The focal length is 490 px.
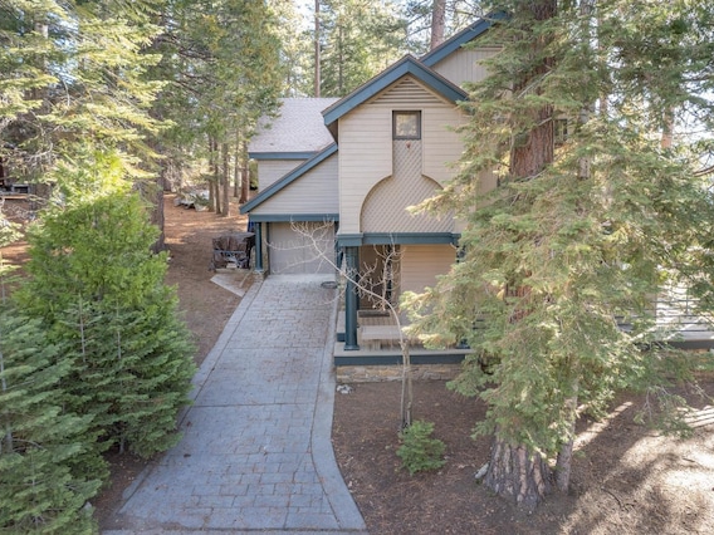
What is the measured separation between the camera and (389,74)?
9.71 meters

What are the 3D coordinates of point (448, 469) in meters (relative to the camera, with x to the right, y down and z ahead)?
(1.31, 2.91, 7.04)

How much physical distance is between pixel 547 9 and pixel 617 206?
3027mm

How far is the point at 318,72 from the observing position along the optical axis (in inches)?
1107

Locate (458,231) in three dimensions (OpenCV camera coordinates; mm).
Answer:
(2181, -771, 10522)

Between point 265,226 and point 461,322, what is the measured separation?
12708 mm

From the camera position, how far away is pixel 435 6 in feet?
38.8

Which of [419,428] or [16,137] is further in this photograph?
[16,137]

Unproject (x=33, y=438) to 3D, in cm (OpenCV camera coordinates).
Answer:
(-357, 189, 547)

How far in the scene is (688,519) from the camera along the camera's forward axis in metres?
6.03

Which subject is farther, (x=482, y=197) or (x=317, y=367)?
(x=317, y=367)

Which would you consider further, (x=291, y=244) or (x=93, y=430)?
(x=291, y=244)

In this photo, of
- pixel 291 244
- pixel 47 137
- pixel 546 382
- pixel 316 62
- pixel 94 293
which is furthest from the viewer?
pixel 316 62

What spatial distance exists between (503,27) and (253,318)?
9.83 meters

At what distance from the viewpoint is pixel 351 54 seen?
2837cm

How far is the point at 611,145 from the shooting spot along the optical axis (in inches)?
189

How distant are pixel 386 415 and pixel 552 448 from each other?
4031mm

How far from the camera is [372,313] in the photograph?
1294 cm

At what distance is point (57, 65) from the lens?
29.0 feet

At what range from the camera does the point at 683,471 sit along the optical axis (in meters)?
7.07

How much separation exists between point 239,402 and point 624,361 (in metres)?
6.72

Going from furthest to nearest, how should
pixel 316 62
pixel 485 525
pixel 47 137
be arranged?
pixel 316 62
pixel 47 137
pixel 485 525

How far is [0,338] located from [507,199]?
5984 millimetres
